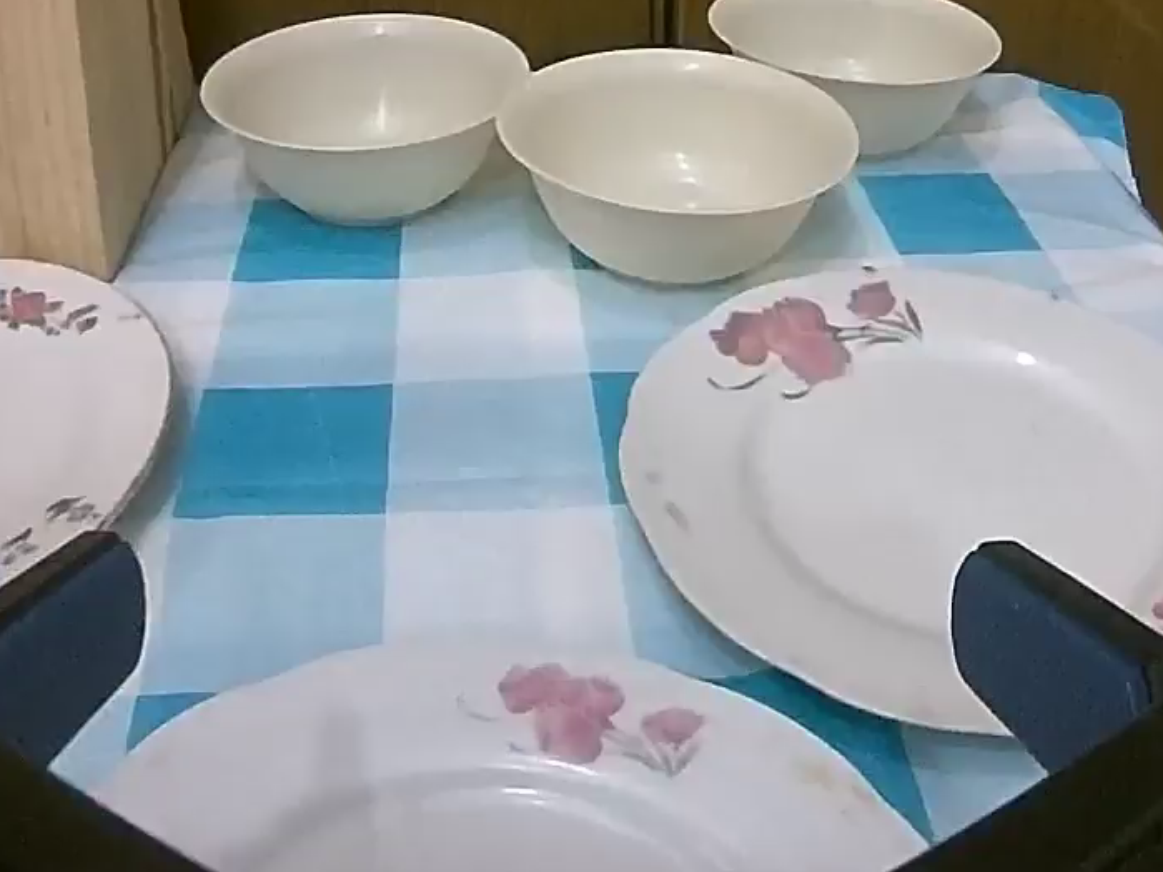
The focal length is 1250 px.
To bring the white plate located at (821,445) over to the cream bowl located at (673,167), does the robot need to move it down or up in the image?
A: down
B: up
B
Quick one: the cream bowl located at (673,167) narrower than 20 cm?
A: Yes
B: No
A
Does the white plate located at (821,445) have to move left or right to be centred horizontally in the picture?
A: left
B: right
A
